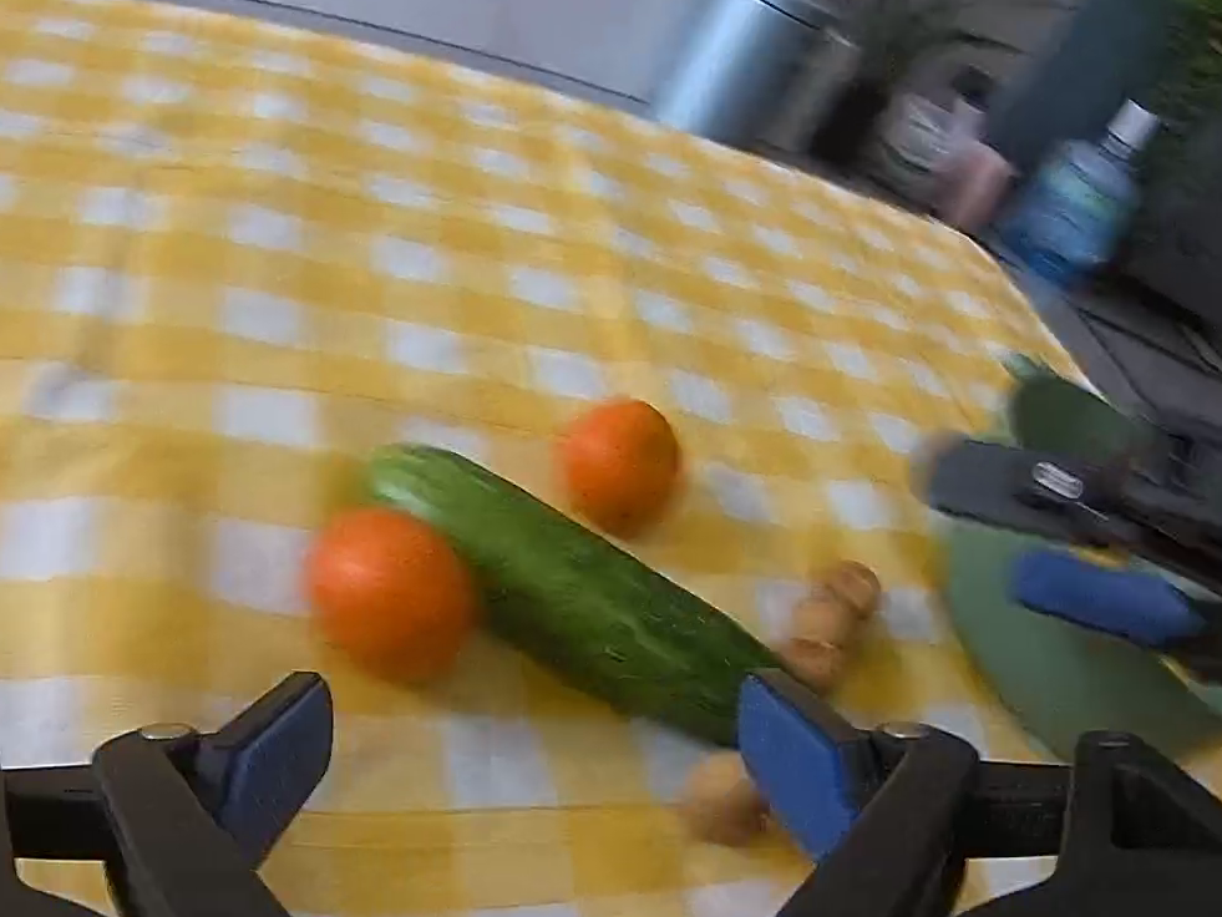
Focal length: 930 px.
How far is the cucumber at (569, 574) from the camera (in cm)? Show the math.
Real size: about 3.8 cm
Edge pixels: (522, 649), (596, 533)
Size in pixels = sqrt((596 - 522)^2 + (649 - 533)^2) = 138 px
Distance from the camera = focal length * real size / size in pixels = 930 * 3.8 / 138 = 25.6 cm
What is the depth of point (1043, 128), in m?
2.292
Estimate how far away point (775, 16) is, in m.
1.474
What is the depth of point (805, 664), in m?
0.277
